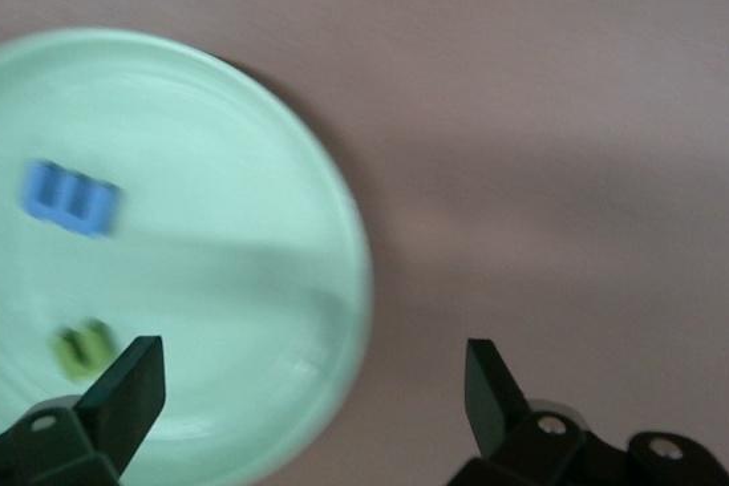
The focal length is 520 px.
Q1. In the photo, do the fingertips sit to the right or to the left of the small green letter seen at column 84, row 351?
[A] left
[B] right
A1. B

Q2. Given that the green plate seen at column 316, row 194 won't move, must the small green letter seen at column 84, row 351 go left or right to reach it?
[A] left
[B] right
A2. B

Q3. To get to the blue m-like letter seen at column 69, row 197 in this view, which way must the green plate seen at column 316, row 194 slide, left or right?
[A] left
[B] right
A3. A

